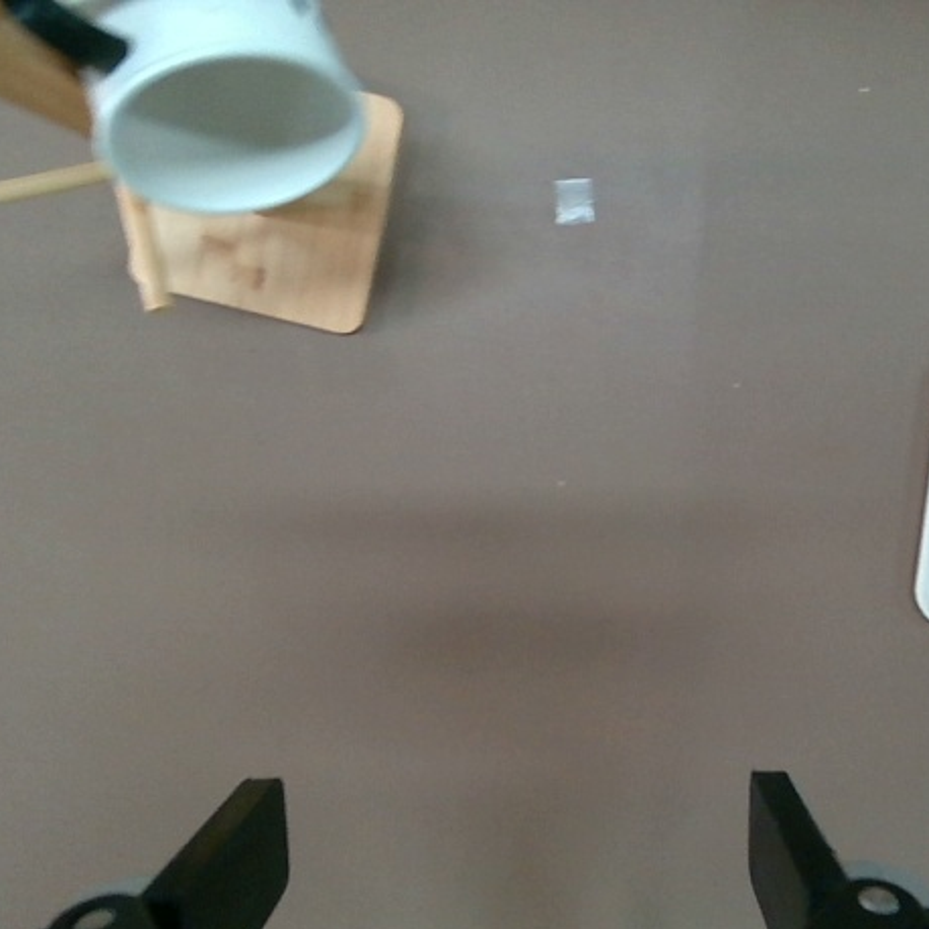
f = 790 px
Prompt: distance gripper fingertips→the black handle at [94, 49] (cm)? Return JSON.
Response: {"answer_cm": 26.9}

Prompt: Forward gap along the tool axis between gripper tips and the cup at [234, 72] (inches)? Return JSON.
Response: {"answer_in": 5.4}

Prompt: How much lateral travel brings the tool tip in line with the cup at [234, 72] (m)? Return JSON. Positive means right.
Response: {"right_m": -0.113}

